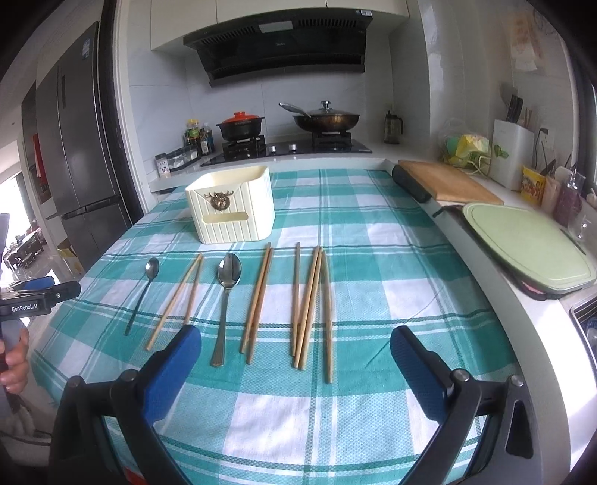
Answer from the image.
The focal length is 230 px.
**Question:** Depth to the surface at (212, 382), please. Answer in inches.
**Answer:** 8.7 inches.

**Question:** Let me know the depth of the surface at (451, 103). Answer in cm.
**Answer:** I'd say 62.8 centimeters.

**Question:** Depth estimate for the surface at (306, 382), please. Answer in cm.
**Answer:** I'd estimate 21.8 centimeters.

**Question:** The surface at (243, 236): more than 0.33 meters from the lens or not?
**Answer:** Yes

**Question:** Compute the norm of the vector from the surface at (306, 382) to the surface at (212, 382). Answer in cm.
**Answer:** Just about 10.6 centimeters.

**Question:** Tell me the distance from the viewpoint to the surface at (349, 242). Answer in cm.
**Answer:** Maybe 42.6 centimeters.

